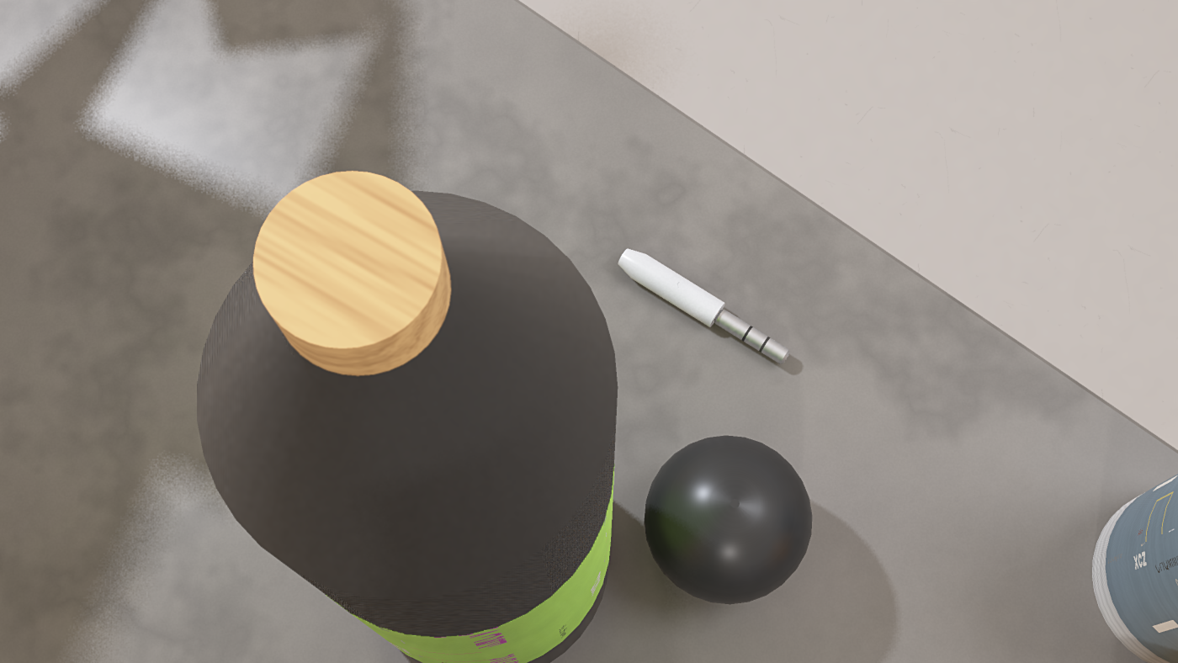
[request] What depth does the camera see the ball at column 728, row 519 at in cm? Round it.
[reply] 48 cm
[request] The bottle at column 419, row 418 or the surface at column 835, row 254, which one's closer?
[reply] the bottle at column 419, row 418
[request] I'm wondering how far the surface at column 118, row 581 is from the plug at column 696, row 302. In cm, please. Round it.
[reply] 23 cm
